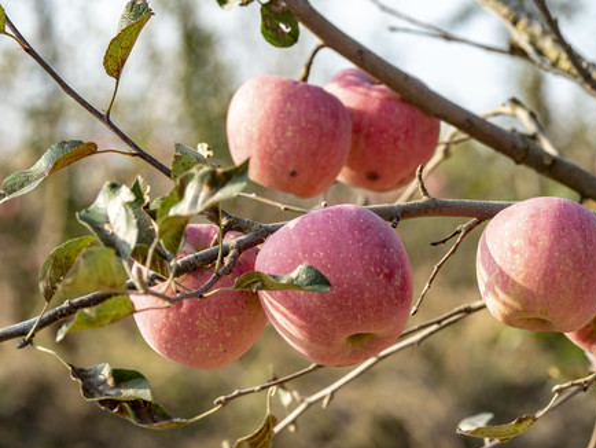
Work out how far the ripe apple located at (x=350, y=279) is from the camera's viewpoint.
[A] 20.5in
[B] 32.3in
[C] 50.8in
[A]
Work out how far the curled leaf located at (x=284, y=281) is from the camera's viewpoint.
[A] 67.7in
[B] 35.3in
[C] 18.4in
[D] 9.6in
[C]
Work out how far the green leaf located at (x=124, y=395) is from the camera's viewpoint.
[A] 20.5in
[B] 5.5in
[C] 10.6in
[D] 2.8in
[A]
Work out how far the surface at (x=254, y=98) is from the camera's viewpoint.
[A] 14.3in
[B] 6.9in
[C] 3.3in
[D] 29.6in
[D]
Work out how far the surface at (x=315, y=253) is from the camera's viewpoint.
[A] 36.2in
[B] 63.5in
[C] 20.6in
[C]
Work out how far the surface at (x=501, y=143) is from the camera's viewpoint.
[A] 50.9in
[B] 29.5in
[B]
